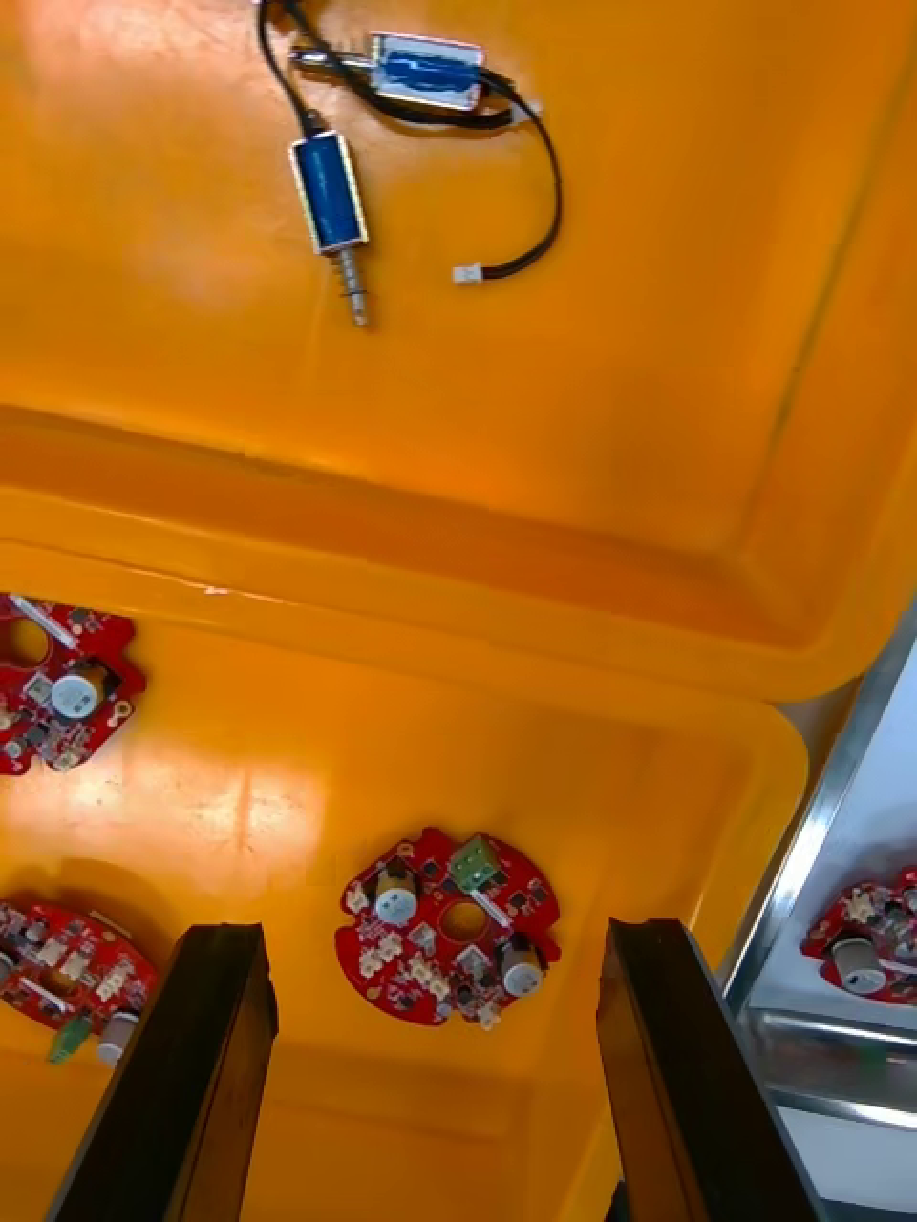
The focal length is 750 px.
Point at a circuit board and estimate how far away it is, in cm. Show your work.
Pixel: (434, 961)
Edge pixels: (369, 1001), (527, 860)
Size in the image = √((527 - 369)² + (1001 - 860)²) = 212 px
True size ≈ 9.1 cm
Distance = focal length · true size / size in the image = 750 · 9.1 / 212 = 32.2 cm
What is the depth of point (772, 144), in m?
0.215
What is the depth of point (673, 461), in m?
0.247
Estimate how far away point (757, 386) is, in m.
0.238
